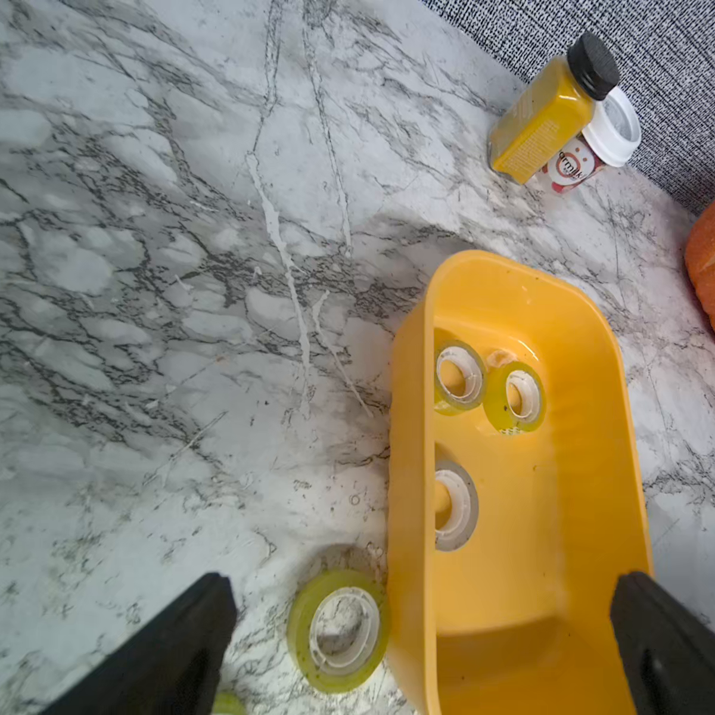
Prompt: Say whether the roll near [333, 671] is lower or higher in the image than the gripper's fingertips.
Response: Lower.

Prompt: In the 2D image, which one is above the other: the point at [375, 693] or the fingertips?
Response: The fingertips.

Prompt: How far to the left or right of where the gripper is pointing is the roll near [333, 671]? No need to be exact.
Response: Left by 37 mm.

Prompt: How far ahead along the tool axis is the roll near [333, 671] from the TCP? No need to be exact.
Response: About 41 mm.

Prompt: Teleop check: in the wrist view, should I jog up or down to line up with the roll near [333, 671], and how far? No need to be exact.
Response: Down by 111 mm.

